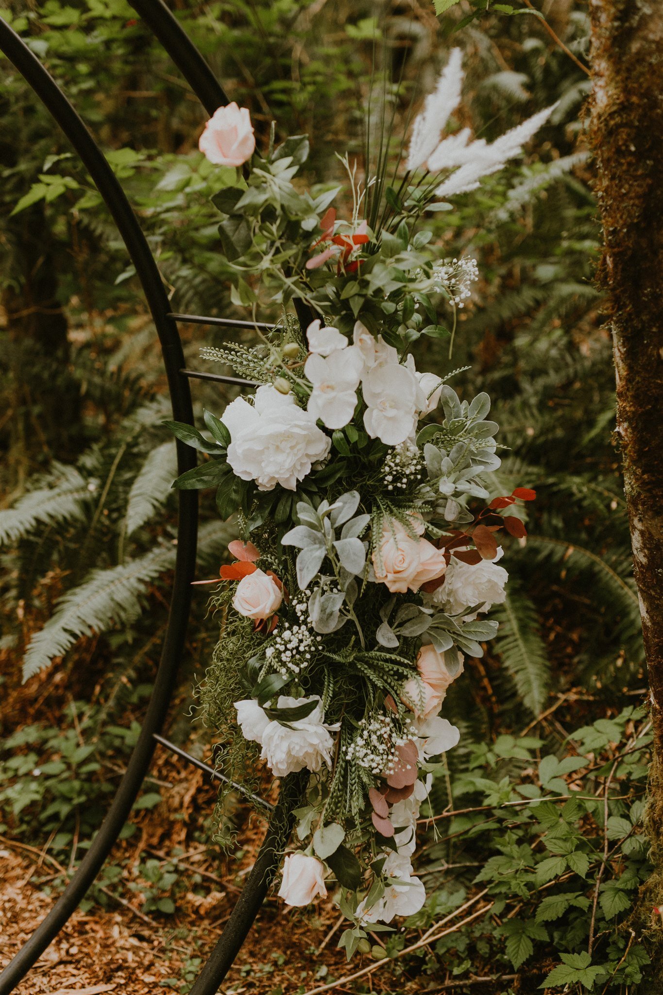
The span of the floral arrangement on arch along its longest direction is 1069 mm.
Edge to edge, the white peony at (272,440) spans 120 mm.
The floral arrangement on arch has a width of 412 mm.
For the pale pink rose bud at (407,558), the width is 74 mm.
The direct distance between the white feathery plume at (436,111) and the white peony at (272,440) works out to 409 mm.
